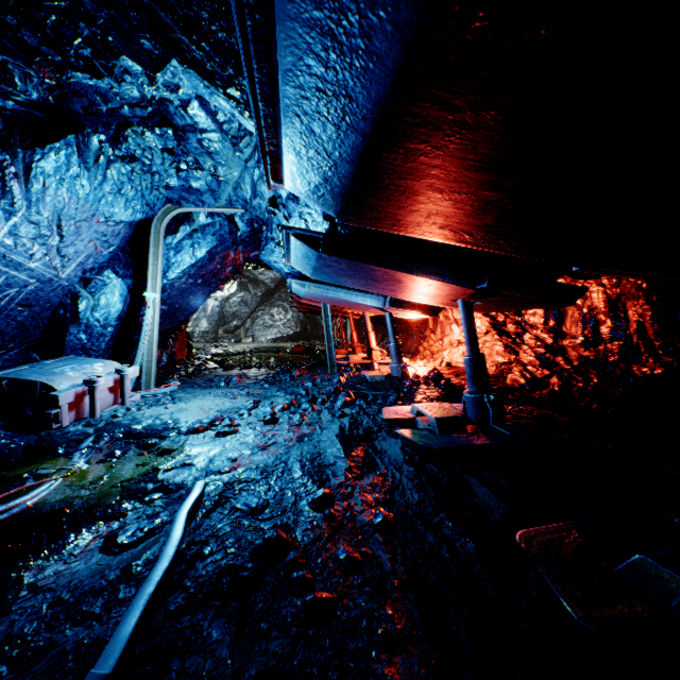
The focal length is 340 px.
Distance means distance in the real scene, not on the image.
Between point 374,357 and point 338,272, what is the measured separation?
20.2ft

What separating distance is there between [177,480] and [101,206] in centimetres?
475

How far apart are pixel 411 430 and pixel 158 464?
272cm

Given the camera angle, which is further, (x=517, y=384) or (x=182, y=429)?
(x=517, y=384)

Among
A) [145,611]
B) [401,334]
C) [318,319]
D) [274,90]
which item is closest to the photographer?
[274,90]

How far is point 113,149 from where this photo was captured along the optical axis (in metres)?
4.96

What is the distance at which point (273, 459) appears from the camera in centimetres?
352

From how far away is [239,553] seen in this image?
2098 millimetres

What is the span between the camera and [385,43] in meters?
0.70

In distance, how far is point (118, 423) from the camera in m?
4.90

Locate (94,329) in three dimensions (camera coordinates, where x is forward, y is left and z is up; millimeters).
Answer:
(6191, 4479, 184)

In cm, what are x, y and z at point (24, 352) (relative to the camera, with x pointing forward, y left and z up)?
(580, 537, -21)

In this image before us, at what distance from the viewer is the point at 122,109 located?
14.7 feet

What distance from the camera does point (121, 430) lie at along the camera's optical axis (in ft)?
15.4

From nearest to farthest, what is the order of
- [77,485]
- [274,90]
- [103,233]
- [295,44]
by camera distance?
[295,44], [274,90], [77,485], [103,233]

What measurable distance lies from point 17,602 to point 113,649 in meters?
0.92

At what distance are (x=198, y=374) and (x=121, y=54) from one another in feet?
27.2

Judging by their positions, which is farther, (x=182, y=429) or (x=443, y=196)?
(x=182, y=429)

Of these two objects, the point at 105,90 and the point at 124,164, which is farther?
the point at 124,164

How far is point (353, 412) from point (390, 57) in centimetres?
471

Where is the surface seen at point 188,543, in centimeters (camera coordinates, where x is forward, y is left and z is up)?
(216, 96, -129)

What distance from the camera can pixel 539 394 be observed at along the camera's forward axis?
5.34m

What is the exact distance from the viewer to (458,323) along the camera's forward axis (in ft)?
29.4
